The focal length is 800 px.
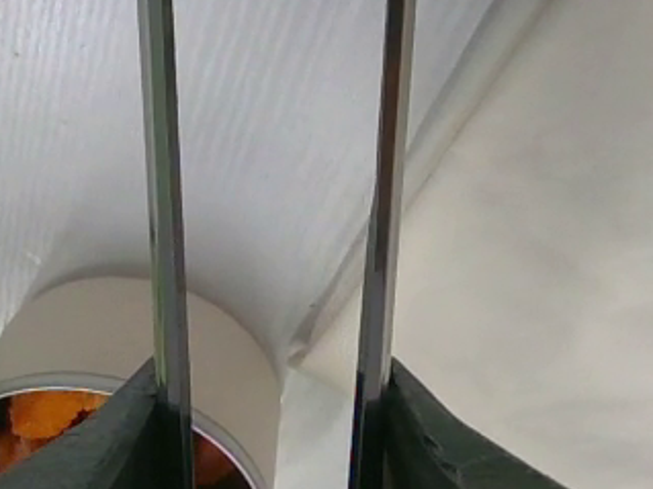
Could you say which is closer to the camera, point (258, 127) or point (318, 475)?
point (258, 127)

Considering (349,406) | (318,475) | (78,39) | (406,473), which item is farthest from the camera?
(318,475)

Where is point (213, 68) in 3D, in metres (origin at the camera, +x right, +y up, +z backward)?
(-0.035, 0.054, -0.246)

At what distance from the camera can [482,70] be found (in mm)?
234

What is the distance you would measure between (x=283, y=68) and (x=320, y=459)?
6.73 inches

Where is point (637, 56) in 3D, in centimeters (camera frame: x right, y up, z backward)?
(8.3, 5.0, -22.0)

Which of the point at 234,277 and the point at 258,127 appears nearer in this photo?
the point at 258,127

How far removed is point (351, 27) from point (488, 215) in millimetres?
71

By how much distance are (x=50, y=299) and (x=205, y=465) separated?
8.1 cm

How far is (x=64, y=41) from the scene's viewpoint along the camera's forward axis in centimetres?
24.3

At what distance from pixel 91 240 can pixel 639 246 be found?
0.184 m

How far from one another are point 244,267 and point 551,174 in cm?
10.9

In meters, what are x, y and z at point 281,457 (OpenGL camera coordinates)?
(-0.019, -0.091, -0.337)

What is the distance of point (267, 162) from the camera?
0.860 feet

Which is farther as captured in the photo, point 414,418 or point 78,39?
point 78,39

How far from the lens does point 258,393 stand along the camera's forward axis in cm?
28.2

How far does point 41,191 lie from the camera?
27.1cm

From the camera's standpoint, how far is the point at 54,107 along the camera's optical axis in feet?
0.834

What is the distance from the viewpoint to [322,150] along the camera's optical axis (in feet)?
0.850

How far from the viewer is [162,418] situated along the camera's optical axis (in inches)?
4.58

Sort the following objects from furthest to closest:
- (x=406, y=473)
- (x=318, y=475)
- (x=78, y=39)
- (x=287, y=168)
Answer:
(x=318, y=475)
(x=287, y=168)
(x=78, y=39)
(x=406, y=473)

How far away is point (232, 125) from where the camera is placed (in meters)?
0.255

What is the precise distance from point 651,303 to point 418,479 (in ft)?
0.643
